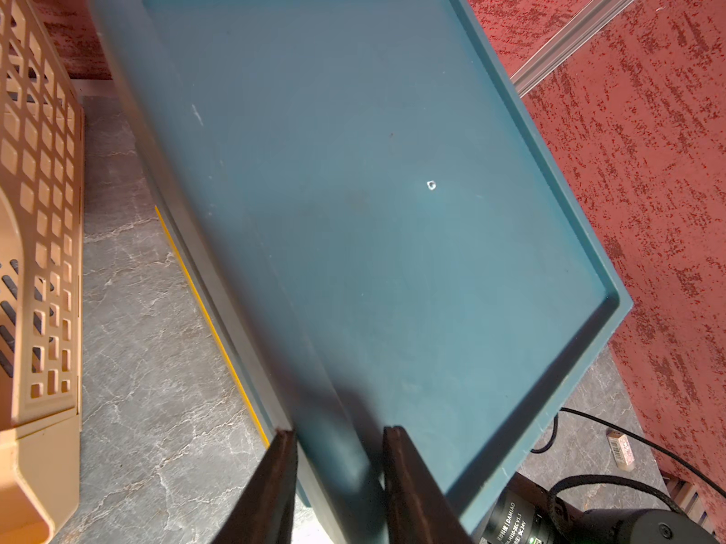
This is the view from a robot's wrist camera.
**Question:** How far back from the lens is pixel column 383, row 386 in inches?
**Answer:** 4.1 inches

**Question:** please estimate depth for pixel column 511, row 463
(in inches)
**Answer:** 4.5 inches

**Question:** Find the distance between pixel column 509, row 254 and pixel column 84, row 412. (in inches)
**Answer:** 12.5 inches

